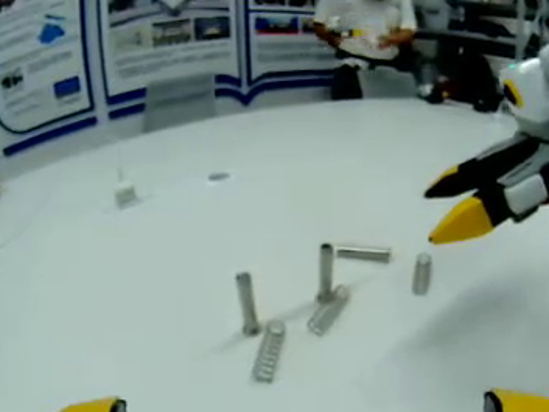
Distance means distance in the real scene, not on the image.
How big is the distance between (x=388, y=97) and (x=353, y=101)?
29.6 cm

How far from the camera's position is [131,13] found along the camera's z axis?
68.27 inches

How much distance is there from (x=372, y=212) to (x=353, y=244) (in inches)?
3.61

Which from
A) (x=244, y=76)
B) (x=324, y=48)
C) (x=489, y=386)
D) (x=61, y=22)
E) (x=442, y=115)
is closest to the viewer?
(x=489, y=386)

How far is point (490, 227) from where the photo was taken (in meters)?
0.187

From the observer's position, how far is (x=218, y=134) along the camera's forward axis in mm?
924

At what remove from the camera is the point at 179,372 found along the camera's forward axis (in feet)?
0.751

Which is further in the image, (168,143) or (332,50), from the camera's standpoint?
(332,50)

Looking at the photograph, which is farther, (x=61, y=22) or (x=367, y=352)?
(x=61, y=22)

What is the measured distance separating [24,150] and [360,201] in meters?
2.190

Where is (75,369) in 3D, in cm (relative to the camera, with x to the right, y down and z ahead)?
(-18.1, 13.7, 22.8)

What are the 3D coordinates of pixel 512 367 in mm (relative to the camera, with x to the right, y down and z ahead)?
(195, 128, 194)

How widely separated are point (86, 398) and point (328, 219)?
1.154 ft

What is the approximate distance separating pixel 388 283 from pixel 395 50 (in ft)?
5.276

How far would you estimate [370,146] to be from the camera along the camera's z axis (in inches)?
28.92

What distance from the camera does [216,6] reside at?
200.4 centimetres

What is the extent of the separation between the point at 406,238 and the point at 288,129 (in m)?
0.605

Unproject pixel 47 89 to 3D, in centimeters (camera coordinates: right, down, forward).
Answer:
(-144.5, -78.5, 164.2)

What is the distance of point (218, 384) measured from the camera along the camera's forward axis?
0.715 feet

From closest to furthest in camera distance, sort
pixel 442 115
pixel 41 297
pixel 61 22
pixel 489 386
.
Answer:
1. pixel 489 386
2. pixel 41 297
3. pixel 442 115
4. pixel 61 22

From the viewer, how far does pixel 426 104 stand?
1.398m

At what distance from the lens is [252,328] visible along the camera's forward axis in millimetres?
260

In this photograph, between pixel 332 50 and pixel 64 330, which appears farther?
pixel 332 50
